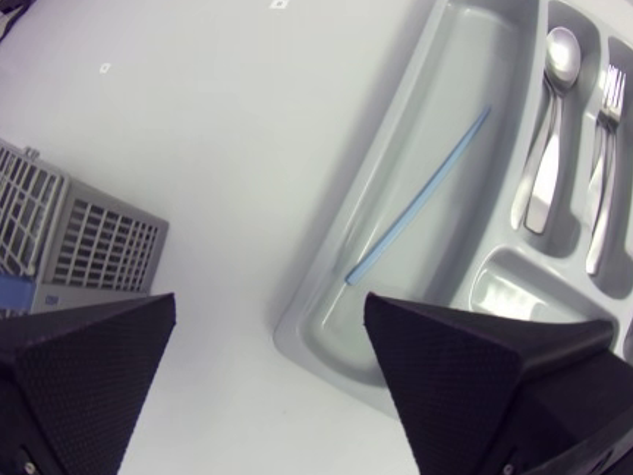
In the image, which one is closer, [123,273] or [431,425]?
[431,425]

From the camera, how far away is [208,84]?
27.9 centimetres

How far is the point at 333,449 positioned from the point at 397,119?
22.7 cm

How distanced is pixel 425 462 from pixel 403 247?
16.5 centimetres

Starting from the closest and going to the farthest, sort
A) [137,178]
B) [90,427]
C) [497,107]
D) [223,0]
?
[90,427], [497,107], [137,178], [223,0]

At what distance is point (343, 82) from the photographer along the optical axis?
255 millimetres

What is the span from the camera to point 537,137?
21.4 centimetres

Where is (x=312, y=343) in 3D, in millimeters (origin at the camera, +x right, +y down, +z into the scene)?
(-1, 67, 203)

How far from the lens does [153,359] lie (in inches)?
3.28

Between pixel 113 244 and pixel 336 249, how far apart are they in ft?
0.481

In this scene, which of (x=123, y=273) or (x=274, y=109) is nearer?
(x=123, y=273)

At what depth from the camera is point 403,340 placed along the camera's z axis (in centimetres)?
8.6

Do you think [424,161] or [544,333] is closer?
[544,333]

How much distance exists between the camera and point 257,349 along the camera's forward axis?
0.752ft

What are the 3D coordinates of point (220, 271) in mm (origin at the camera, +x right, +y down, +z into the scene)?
(-72, 27, 244)

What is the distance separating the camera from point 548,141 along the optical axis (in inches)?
8.32

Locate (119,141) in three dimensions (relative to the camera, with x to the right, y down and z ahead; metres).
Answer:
(-0.200, -0.097, 0.287)

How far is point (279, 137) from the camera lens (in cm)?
25.6

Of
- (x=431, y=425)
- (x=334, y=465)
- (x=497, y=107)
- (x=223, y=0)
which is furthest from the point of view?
(x=223, y=0)

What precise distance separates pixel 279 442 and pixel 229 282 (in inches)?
5.08

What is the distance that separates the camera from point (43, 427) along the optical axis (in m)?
0.034

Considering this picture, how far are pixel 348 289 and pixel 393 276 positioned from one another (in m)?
0.032

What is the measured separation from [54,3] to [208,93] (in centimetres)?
61.6
